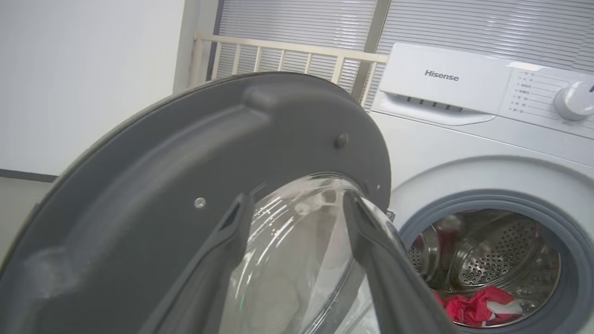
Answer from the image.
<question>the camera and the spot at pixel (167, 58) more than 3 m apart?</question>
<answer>No.</answer>
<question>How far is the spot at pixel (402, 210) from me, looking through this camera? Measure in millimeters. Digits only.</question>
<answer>425</answer>
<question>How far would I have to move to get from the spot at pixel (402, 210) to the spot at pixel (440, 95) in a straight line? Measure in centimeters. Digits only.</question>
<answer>21</answer>
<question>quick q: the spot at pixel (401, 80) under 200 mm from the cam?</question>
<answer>No.</answer>
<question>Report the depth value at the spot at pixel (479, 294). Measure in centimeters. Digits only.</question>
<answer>46</answer>
